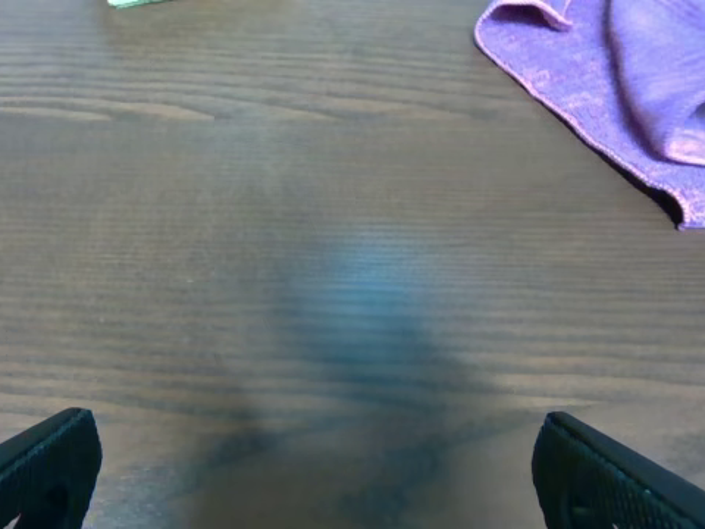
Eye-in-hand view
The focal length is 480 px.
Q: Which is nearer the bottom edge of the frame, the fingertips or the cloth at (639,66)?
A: the fingertips
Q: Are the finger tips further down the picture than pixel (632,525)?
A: no
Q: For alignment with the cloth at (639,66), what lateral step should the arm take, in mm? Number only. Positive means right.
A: 208
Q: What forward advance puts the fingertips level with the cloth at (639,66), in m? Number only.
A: 0.255
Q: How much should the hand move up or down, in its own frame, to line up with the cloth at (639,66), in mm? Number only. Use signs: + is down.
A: -53
